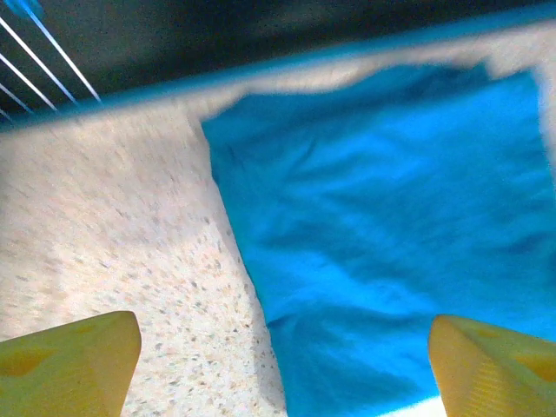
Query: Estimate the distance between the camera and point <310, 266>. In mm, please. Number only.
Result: 209
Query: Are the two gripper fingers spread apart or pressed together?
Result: Spread apart
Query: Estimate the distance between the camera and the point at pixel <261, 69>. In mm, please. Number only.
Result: 290
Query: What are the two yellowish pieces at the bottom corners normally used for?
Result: Gripping and picking up objects
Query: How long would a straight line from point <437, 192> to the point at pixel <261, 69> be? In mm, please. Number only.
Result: 175
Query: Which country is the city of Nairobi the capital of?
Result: Nairobi is the capital of Kenya.
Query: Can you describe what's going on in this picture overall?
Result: A piece of bright blue fabric lies on a pale, speckled surface, with a dark area running along the top of the view. Two yellowish gripper fingers reach in from the bottom corners, and a few thin, light lines show at the upper left. The picture is somewhat blurry and brightly lit.
